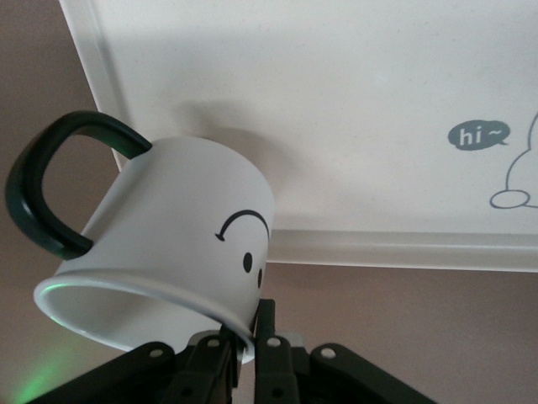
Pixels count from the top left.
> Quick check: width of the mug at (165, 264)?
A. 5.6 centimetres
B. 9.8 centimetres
B. 9.8 centimetres
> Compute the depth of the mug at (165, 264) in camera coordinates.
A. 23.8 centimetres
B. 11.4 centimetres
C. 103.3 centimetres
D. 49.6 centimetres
B. 11.4 centimetres
